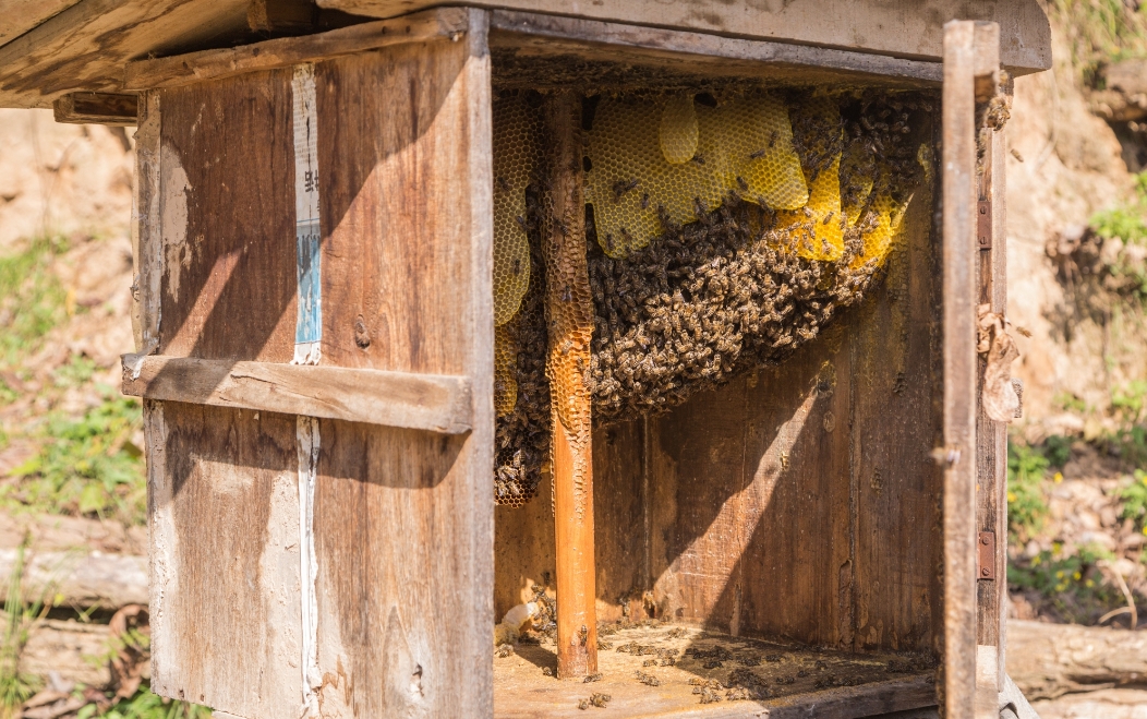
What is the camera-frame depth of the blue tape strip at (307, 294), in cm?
309.6
